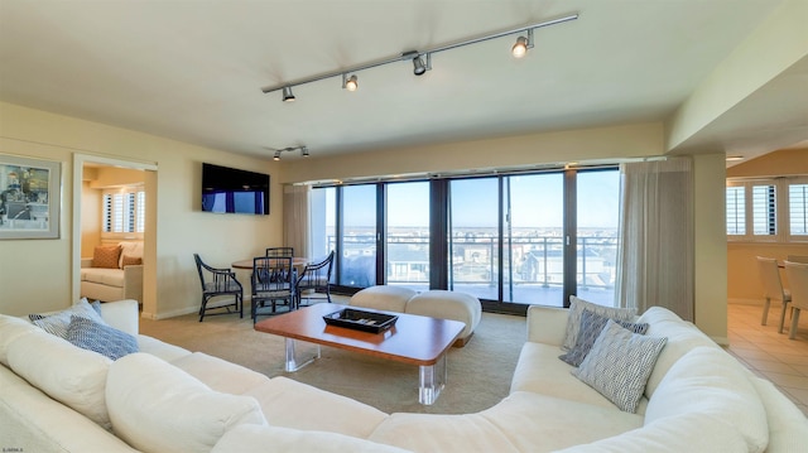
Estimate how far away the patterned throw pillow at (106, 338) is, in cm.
163.8
